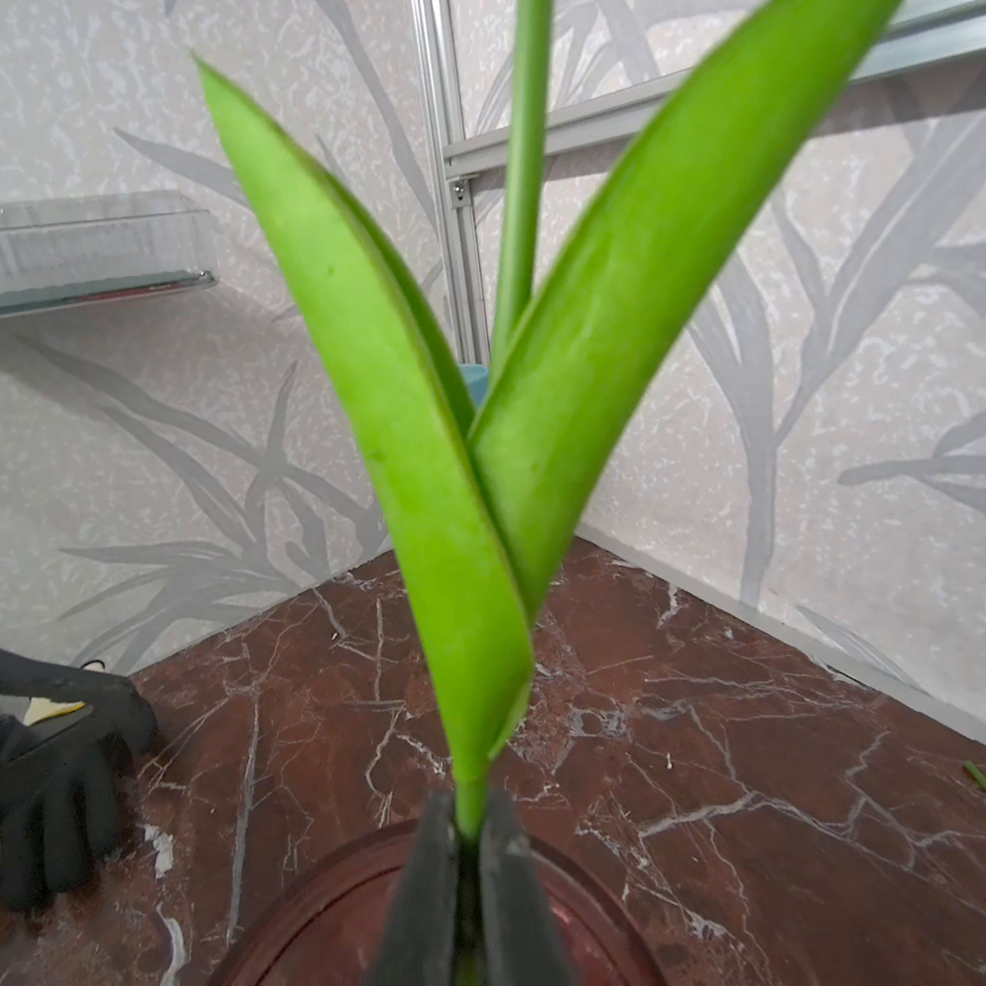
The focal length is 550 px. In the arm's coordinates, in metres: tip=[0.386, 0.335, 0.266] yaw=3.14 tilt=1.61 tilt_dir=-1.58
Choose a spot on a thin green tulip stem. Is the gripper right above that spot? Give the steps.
Thin green tulip stem: pixel (522, 155)
Going straight down, the gripper lands at: (467, 811)
Offset right in the picture: about 0.020 m
Offset up in the picture: about 0.016 m
Picture right, in the arm's axes = (cos(yaw), sin(yaw)) = (cos(3.14), sin(3.14)) = (-1.000, 0.002)
Picture up, in the arm's axes = (-sin(yaw), cos(yaw)) = (-0.002, -1.000)
Move = offset right * picture right + offset up * picture up = 0.020 * (-1.000, 0.002) + 0.016 * (-0.002, -1.000) = (-0.020, -0.016) m
Goal = tip + move = (0.386, 0.335) + (-0.020, -0.016) = (0.366, 0.319) m
Length of the move = sqrt((-0.020)^2 + (-0.016)^2) = 0.026 m
Lined up (within 0.02 m)? 0.026 >= 0.02, so no
